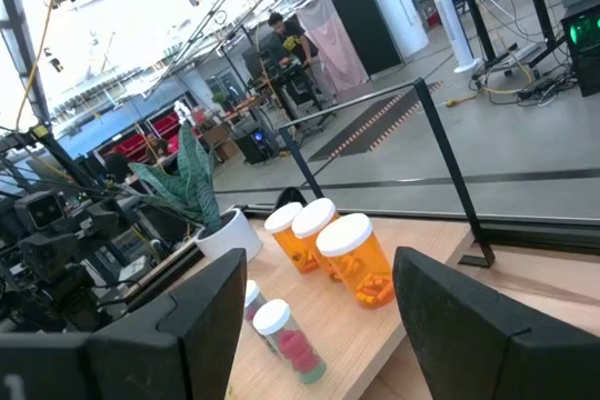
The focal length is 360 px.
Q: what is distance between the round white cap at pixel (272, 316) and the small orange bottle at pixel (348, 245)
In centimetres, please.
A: Close to 7.5 cm.
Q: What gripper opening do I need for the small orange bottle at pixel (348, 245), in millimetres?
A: I'd estimate 39 mm.
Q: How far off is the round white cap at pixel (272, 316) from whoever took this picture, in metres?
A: The camera is 0.250 m from the round white cap at pixel (272, 316).
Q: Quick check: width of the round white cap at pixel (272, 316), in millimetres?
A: My estimate is 27 mm.
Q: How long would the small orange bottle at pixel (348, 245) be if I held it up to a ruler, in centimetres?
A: It's about 7.9 cm long.
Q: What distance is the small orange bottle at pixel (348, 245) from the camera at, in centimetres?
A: Roughly 26.8 cm.
